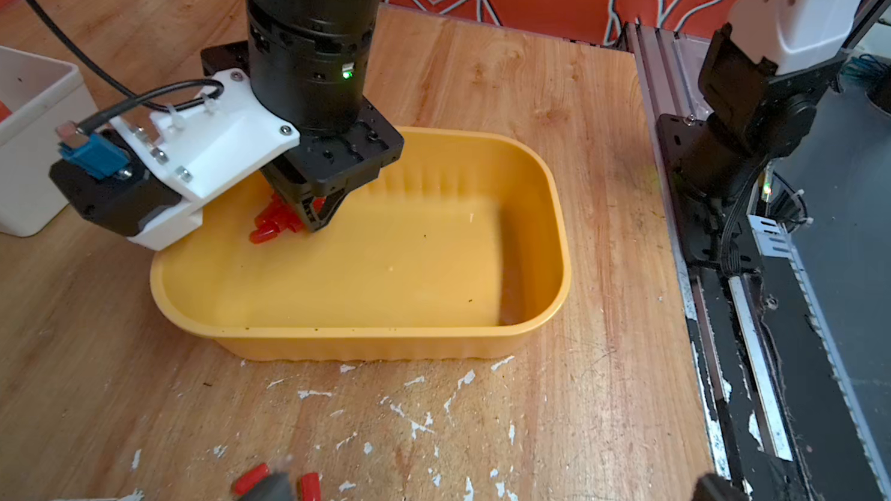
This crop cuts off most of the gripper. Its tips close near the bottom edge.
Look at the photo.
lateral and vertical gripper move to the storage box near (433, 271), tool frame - Left by 0.042 m and down by 0.063 m.
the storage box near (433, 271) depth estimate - 0.321 m.
